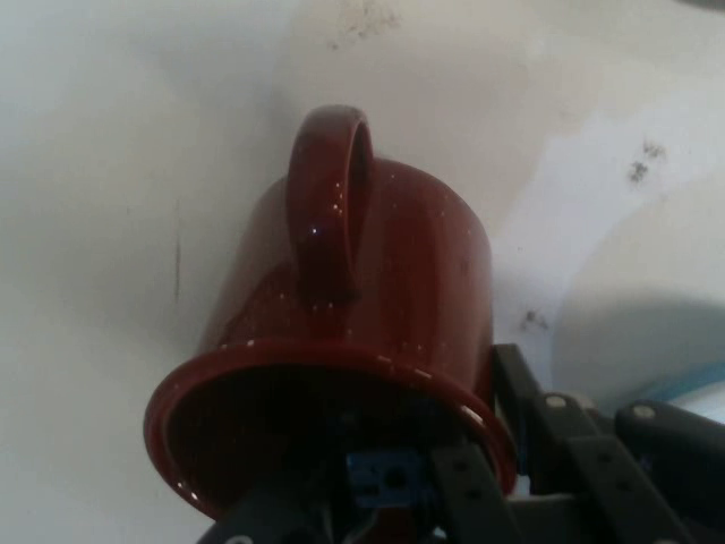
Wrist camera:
Prompt: Find the depth of pixel column 202, row 224. Answer in centimeters. No need to be exact. Don't use digits.
Response: twenty-nine centimetres

Prompt: How far does pixel column 18, row 56 lie from the point of view of this shot? Answer in centimeters. No need to be exact. Don't use digits.
Response: twenty-eight centimetres

Prompt: Would pixel column 515, row 205 be more than 10 centimetres from the camera in this shot?
Response: yes

Prompt: Tell me how far into the scene pixel column 18, row 145 sits, measured from the camera. Answer in centimeters. No need to be exact. Don't use digits.
Response: thirty centimetres

Prompt: Looking at this photo, what's the depth of pixel column 103, row 331? Answer in centimeters. No need to be exact. Don't use digits.
Response: thirty-two centimetres

Prompt: Could you estimate how far pixel column 28, row 133 is from the camera? Answer in centimeters. No need to be exact. Don't use digits.
Response: twenty-nine centimetres

Prompt: Quick one: depth of pixel column 687, row 103? Answer in centimeters. No need to be exact. Don't use digits.
Response: twenty-four centimetres

